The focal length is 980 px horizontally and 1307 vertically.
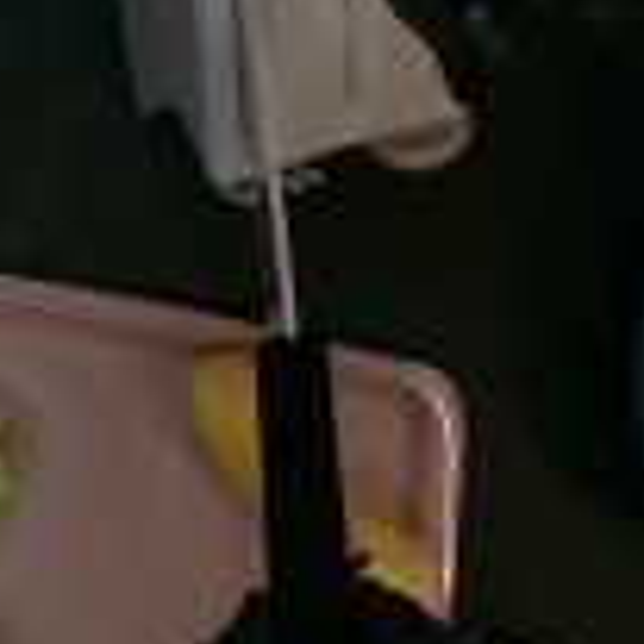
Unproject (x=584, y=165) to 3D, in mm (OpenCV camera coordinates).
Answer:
(101, -44, 389)

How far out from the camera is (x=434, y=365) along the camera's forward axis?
37.4 cm

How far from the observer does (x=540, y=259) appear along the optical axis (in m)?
0.385

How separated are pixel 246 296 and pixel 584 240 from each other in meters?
0.136

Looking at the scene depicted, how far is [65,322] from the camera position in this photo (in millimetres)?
326

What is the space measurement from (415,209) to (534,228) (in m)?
0.050

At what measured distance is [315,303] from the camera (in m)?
0.358

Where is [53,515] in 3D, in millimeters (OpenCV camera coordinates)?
(-93, 50, 331)

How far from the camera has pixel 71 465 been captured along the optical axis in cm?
33.2

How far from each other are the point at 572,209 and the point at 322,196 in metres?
0.102

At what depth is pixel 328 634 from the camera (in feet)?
0.397

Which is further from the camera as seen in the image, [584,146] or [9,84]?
[584,146]

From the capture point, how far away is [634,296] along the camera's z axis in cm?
39.9

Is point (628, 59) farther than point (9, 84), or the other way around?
point (628, 59)

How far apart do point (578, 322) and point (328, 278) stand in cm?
10.5

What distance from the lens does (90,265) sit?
0.334 metres

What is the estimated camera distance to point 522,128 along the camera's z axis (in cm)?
38.0

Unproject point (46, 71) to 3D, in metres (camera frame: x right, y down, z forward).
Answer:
(-0.091, -0.062, 0.327)

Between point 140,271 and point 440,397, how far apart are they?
0.115 metres
